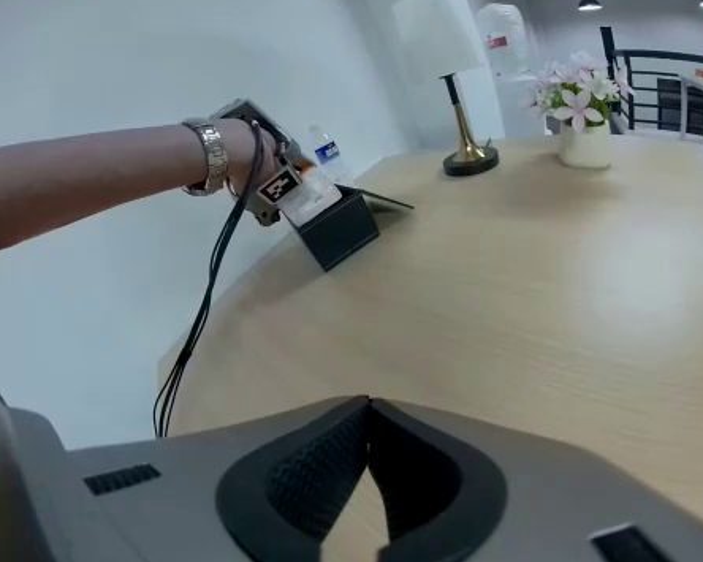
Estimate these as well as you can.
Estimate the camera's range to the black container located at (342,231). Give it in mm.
397 millimeters.
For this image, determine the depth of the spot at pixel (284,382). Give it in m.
0.28 meters.
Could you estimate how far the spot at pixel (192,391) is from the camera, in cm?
35 centimeters.
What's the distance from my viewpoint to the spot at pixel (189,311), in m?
0.55 meters.
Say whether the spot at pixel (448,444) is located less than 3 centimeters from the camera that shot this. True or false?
False.
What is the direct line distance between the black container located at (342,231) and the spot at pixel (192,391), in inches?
15 inches.
